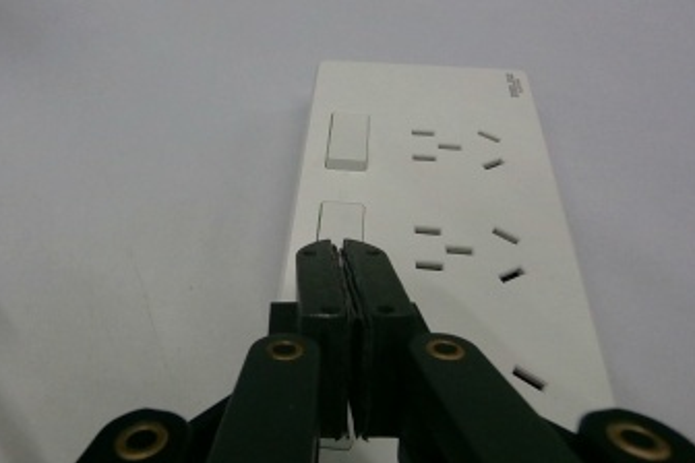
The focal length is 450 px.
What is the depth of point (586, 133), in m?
0.194
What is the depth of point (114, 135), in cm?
20.1
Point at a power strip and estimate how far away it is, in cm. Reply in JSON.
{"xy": [460, 226], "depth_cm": 13.7}
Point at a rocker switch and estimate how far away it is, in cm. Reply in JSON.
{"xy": [340, 222], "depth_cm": 14.0}
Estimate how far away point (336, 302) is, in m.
0.080
